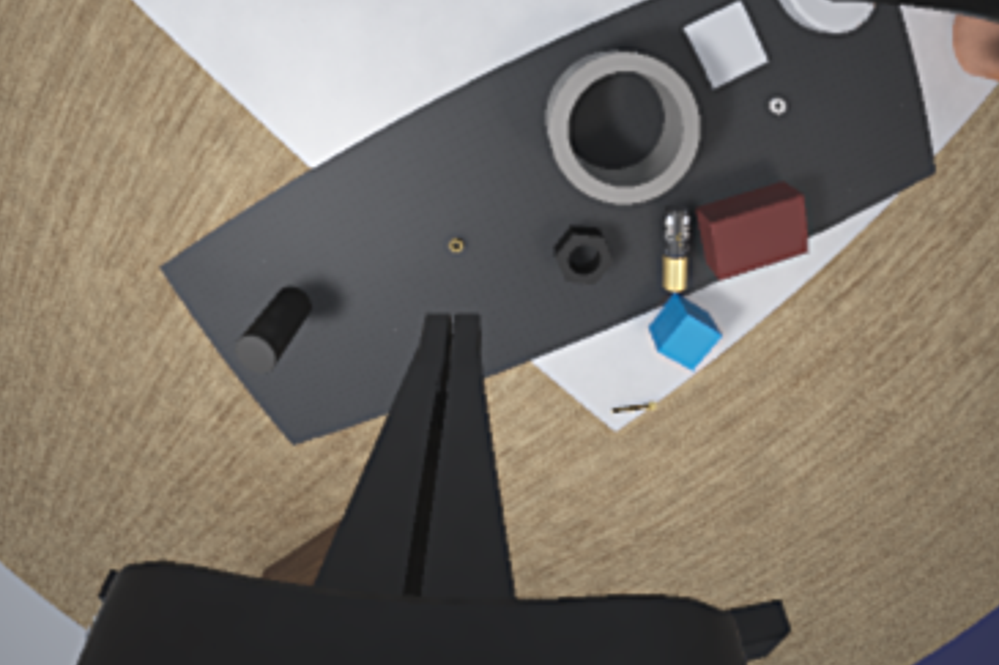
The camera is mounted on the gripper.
Determine the left-right offset of the roll of tape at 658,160 from the fingertips. I need it in centimeters. right 12.1
The battery, left of the hand or right of it? right
Camera-to-block at 685,332 range? I need it in centimeters. Just the number. 39.4
The gripper should point straight at pixel 247,80. How far must it move in each in-plane direction? I need it in centimeters. left 18.4, up 1.7
distance left right from fingers to the nut at 584,269? I need it in centimeters. right 7.6
Compared with the jaws, is the block at 754,231 on the left or the right? right
Quick one: lateral offset from the jaws to the cylinder? I need it in centimeters. left 15.9
